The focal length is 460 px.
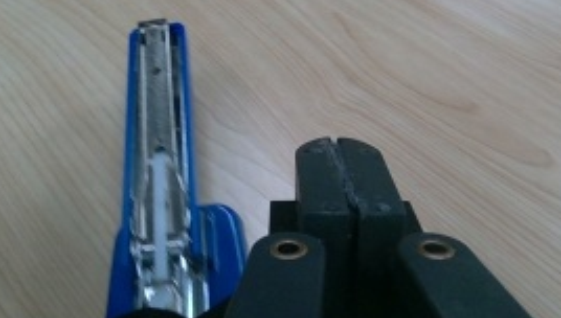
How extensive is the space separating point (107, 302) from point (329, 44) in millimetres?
165

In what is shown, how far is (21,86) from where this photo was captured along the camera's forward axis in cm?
24.1

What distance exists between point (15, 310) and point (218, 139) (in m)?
0.10

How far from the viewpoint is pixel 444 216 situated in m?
0.18

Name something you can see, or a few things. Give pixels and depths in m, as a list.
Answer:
- stapler [160,164]: 0.167 m

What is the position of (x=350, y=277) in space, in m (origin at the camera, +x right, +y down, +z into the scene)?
(0.013, 0.021, 0.081)

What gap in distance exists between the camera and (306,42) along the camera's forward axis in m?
0.25

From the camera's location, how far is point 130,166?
0.557 feet

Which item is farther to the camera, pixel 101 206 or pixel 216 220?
pixel 101 206

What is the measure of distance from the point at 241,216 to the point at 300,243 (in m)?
0.12

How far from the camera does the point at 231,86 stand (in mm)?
232

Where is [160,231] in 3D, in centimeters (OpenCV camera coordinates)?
(-4.0, 2.4, 15.3)

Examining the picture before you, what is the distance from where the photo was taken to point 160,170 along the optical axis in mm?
166

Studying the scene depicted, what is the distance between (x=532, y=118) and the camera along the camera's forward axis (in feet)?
0.69

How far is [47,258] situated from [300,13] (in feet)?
0.59

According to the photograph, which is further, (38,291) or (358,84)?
(358,84)

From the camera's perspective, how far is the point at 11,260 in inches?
7.25

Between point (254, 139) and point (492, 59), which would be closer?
point (254, 139)
